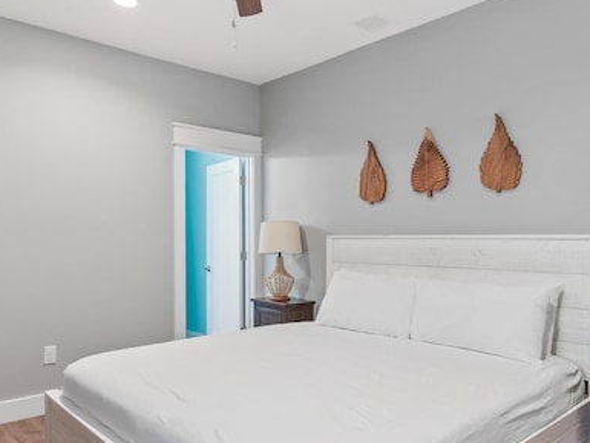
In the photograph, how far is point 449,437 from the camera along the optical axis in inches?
65.3

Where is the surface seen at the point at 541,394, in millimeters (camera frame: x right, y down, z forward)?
(1087, 763, 2159)

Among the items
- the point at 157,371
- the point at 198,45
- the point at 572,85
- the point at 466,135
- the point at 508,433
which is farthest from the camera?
the point at 198,45

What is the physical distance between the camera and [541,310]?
254 cm

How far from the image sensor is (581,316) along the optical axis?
264cm

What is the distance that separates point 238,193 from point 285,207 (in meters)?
0.62

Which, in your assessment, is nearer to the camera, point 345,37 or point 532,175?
point 532,175

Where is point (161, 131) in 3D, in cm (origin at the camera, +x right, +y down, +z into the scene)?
(-110, -74, 424)

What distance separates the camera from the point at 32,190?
359 centimetres

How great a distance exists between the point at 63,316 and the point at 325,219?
7.07 feet

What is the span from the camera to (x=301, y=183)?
455 centimetres

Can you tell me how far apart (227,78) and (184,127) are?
727 millimetres

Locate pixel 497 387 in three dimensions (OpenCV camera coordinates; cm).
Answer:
(86, 70, 209)

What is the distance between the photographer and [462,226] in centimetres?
330

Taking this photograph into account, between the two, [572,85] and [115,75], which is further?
[115,75]

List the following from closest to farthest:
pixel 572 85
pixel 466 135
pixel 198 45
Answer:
pixel 572 85 → pixel 466 135 → pixel 198 45

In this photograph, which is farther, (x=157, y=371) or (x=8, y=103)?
(x=8, y=103)

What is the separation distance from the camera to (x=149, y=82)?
419cm

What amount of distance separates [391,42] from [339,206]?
1314mm

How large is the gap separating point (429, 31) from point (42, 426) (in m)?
3.73

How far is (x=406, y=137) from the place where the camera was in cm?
368

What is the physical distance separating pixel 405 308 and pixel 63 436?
1.97 metres

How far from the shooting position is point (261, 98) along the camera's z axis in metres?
5.03
